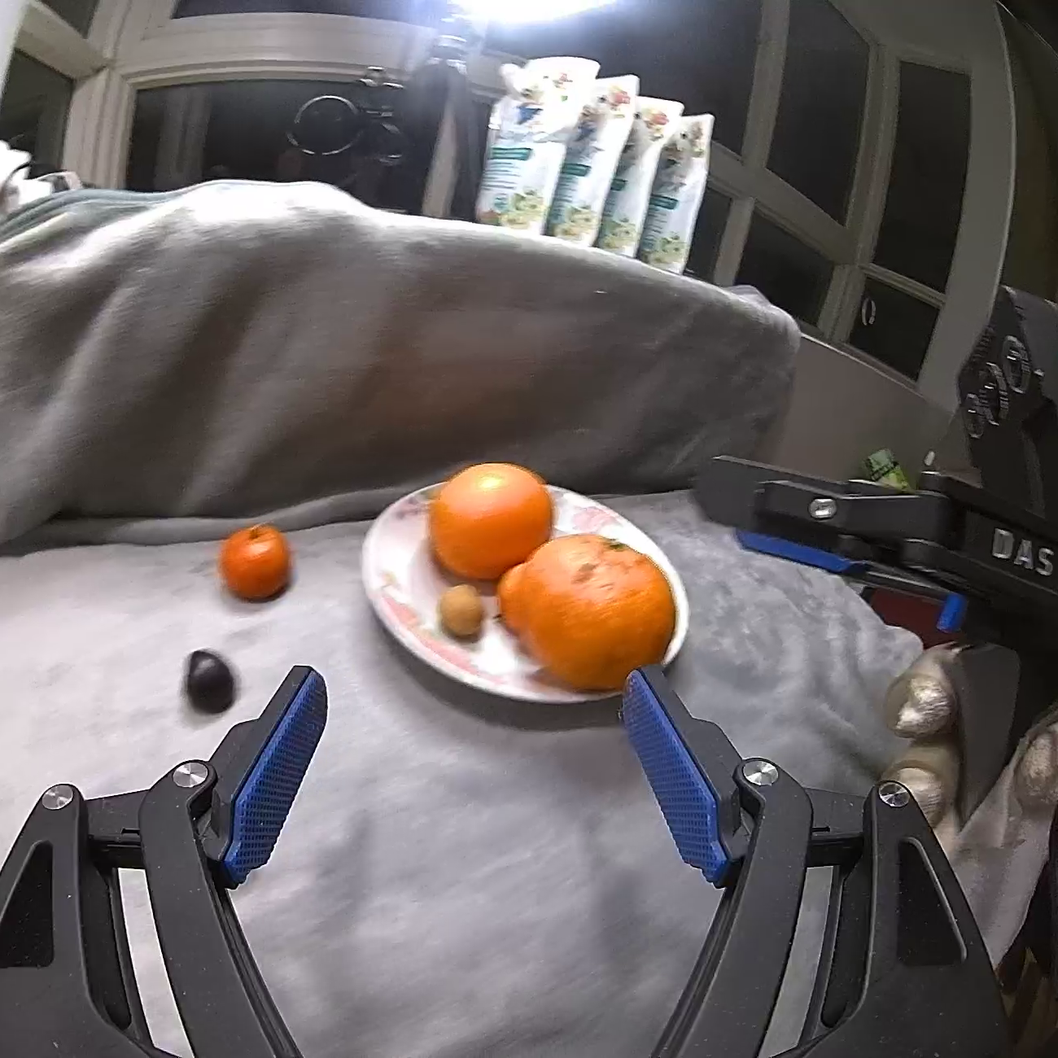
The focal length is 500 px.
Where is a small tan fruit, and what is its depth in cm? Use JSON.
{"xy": [461, 611], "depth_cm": 24.6}
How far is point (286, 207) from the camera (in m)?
0.217
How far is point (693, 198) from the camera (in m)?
0.432
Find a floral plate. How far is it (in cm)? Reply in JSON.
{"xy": [404, 603], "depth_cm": 24.4}
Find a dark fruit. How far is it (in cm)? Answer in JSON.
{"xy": [209, 680], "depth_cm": 18.9}
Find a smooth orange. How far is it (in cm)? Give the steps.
Location: (490, 519)
Endpoints: (434, 558), (541, 480)
Span in pixels = √((541 − 434)² + (558 − 480)²) = 132 px
Physical span ≈ 7.4 cm
Distance = focal length × physical span ÷ span in pixels = 500 × 7.4 ÷ 132 = 28.0 cm
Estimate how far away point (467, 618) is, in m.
0.246
